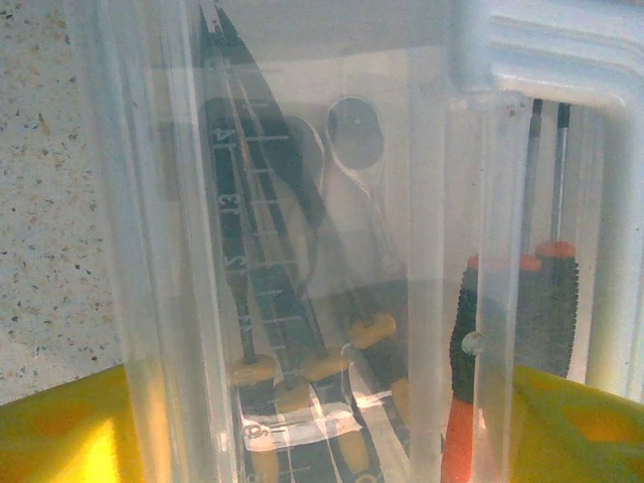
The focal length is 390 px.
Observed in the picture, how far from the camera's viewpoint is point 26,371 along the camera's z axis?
18.1 cm

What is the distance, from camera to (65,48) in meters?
0.159

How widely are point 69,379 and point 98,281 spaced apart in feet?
0.168

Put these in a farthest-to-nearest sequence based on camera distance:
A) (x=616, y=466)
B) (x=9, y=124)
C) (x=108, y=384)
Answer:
(x=9, y=124) → (x=108, y=384) → (x=616, y=466)

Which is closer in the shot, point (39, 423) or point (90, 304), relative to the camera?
point (39, 423)

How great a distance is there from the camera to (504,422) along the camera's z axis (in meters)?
0.086

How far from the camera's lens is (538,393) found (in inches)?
2.97

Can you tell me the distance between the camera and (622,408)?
0.229ft

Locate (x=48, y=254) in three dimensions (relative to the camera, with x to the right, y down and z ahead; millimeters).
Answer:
(-122, 6, 173)

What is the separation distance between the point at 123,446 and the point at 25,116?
0.152 metres

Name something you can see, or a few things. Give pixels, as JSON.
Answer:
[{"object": "silver wrench", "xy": [354, 136]}, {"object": "case", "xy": [151, 252]}, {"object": "red-and-black screwdriver", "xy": [548, 302]}]

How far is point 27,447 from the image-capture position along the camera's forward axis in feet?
0.189

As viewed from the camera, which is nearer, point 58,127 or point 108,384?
point 108,384

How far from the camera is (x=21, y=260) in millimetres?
171

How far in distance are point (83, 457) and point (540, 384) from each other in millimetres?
85

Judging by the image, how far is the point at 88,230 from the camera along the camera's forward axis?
174 mm

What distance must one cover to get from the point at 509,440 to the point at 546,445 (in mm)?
15

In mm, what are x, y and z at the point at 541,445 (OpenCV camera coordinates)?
(40, 38, 71)
